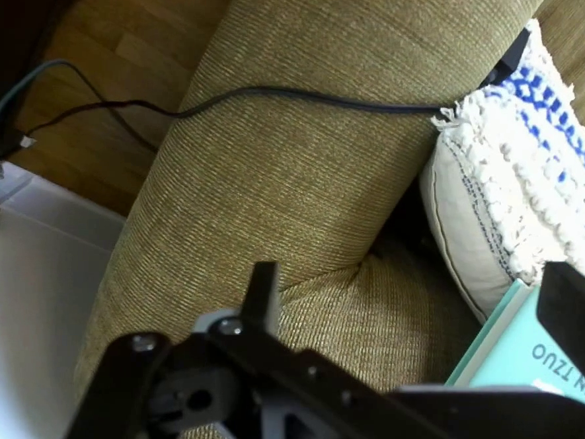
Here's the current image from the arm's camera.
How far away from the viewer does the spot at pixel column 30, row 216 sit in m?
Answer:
0.922m
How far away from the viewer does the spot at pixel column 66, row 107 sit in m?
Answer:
1.037m
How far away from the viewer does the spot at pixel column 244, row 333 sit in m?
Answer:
0.113m
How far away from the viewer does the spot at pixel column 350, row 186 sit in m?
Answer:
0.429m
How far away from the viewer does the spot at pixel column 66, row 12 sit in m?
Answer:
0.975m
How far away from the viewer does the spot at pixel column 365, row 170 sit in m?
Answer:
0.430m
